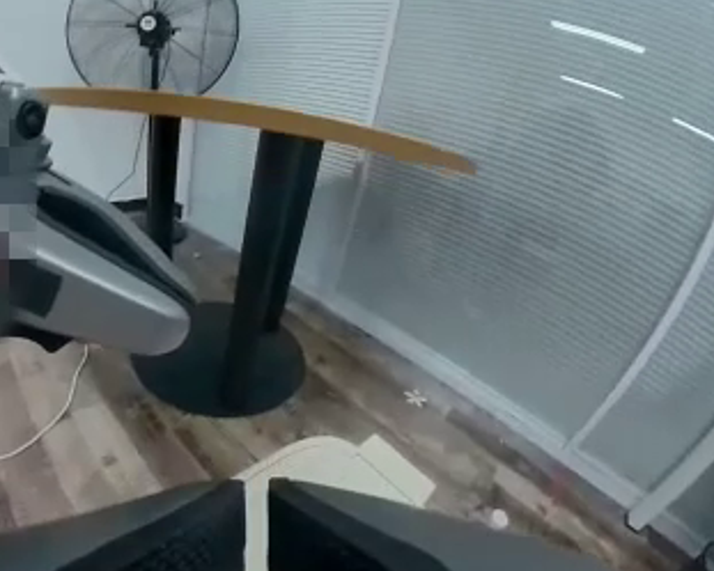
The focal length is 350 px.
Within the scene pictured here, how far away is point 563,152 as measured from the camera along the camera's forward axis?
0.979 meters

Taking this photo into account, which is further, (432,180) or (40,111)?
(432,180)

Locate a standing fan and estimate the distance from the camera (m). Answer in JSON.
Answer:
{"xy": [154, 17], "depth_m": 1.147}

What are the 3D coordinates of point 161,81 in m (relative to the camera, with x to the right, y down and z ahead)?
(-0.844, -0.987, 1.333)

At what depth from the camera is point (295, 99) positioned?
1.360m

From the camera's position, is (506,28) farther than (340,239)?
No

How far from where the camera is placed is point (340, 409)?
3.308 ft

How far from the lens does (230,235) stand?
5.644ft

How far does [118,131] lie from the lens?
4.787ft

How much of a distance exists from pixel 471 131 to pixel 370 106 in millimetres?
368

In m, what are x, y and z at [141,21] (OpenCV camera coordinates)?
(-0.848, -1.197, 1.133)

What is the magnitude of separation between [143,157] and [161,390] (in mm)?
1473

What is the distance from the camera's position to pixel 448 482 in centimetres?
91.2

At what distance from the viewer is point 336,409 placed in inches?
39.42

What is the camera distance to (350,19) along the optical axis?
1154 mm

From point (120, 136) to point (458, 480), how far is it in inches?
82.86

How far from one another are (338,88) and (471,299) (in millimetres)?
903

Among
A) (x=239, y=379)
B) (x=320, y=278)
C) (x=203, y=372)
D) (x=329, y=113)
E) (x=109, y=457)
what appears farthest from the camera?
(x=320, y=278)

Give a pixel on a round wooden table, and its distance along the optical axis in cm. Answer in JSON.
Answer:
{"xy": [269, 124], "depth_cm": 34.9}
